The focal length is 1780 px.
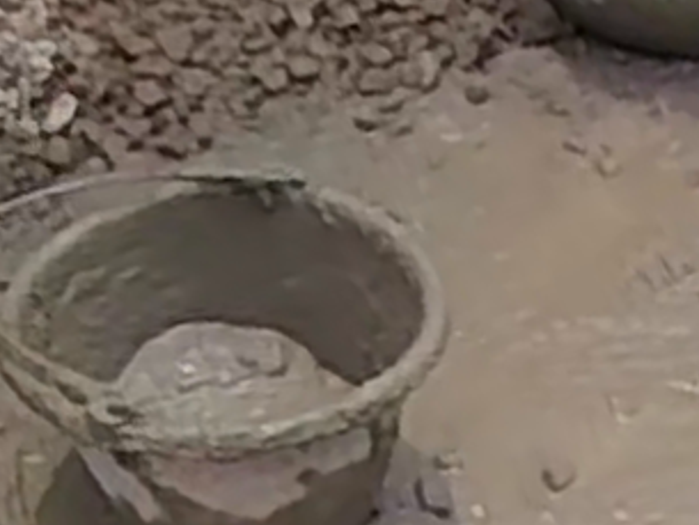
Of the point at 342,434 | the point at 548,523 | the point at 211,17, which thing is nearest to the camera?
the point at 342,434

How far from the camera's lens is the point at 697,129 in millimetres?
1457

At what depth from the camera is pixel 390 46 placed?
1.516 m

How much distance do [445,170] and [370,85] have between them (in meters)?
0.102

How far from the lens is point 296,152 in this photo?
145.1cm

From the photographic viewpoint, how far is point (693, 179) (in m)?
1.415

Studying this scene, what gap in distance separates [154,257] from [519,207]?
1.333 feet

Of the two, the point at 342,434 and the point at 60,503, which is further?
the point at 60,503

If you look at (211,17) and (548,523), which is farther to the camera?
(211,17)

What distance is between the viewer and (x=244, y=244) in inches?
43.10

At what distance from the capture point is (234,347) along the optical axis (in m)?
1.133

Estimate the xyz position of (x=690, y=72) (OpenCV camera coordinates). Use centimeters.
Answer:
(28.5, -15.9, 150.9)

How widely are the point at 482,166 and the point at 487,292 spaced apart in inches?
6.71

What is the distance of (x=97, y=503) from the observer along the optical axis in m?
1.119

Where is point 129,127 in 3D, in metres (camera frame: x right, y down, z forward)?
(-0.175, -0.108, 1.415)

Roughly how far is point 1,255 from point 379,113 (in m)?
0.344

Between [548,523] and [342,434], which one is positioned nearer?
[342,434]

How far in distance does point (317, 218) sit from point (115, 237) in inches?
4.83

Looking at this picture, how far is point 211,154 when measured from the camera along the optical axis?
1.416 m

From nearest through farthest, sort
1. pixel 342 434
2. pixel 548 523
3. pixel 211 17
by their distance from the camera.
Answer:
pixel 342 434
pixel 548 523
pixel 211 17

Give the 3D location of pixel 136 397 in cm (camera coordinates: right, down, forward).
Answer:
(-13.8, 8.7, 114.3)

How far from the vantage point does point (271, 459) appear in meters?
0.964

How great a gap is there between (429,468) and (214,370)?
0.501ft
